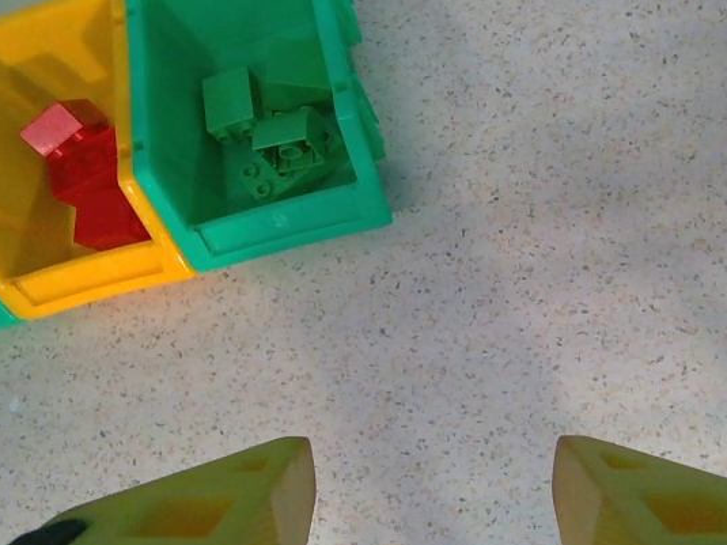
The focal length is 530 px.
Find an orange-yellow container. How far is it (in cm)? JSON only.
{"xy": [59, 49], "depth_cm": 34.3}
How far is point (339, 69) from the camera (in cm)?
26.6
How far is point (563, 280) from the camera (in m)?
0.296
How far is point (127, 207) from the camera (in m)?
0.323
